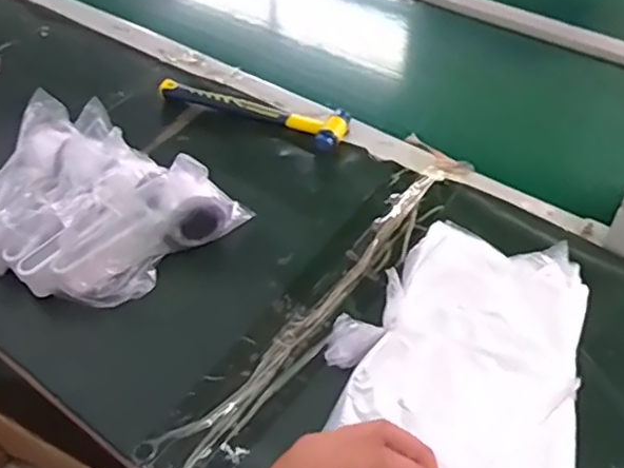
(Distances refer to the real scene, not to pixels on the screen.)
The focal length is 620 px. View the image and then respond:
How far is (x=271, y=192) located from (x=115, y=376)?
24.7cm

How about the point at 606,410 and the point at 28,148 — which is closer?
the point at 606,410

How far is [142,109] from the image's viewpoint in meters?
0.78

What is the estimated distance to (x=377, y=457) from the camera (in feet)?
1.09

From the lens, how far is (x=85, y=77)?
2.732 ft

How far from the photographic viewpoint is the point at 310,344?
0.54 m

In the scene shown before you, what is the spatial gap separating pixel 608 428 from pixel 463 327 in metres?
0.14

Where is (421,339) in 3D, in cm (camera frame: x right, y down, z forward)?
(8.4, 8.2, 47.6)

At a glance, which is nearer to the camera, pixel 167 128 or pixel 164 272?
pixel 164 272

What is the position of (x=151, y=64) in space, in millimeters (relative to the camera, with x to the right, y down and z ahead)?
(-218, -229, 842)

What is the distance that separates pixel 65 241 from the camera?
0.58 m

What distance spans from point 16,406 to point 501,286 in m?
1.02

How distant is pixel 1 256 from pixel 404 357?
38.3 centimetres

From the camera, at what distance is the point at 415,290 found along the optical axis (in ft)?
1.65

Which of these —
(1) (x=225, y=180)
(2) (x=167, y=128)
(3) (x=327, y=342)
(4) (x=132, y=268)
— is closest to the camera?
(3) (x=327, y=342)

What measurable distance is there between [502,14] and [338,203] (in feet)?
1.48

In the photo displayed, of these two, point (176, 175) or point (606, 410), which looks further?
point (176, 175)

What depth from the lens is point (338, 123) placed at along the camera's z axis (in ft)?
2.34

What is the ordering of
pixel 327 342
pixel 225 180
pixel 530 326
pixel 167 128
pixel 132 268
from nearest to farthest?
pixel 530 326
pixel 327 342
pixel 132 268
pixel 225 180
pixel 167 128

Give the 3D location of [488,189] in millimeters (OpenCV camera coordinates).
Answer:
(185, -47, 646)

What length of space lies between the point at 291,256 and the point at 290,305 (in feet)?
0.20

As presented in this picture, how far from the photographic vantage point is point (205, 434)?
492 millimetres

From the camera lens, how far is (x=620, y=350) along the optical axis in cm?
51.0
